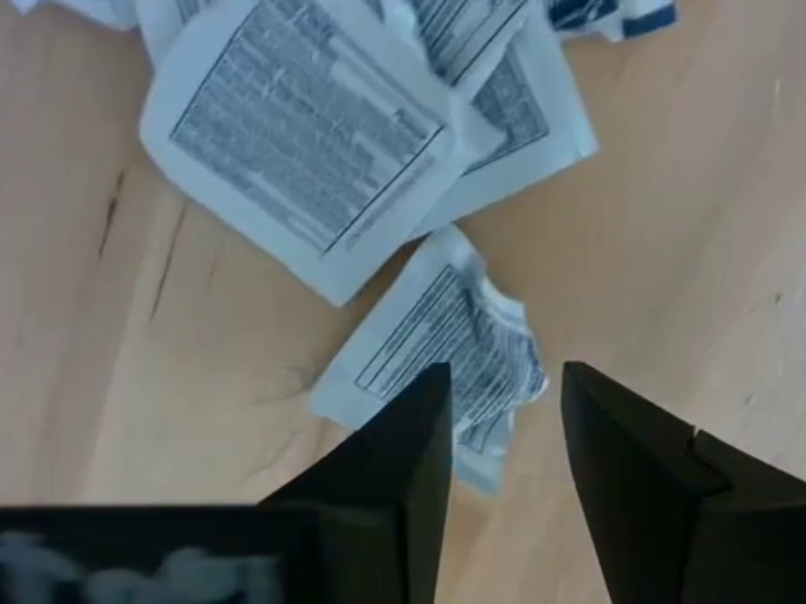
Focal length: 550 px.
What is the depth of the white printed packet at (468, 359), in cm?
12.4
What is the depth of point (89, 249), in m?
0.11
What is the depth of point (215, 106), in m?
0.09
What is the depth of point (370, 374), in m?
0.12
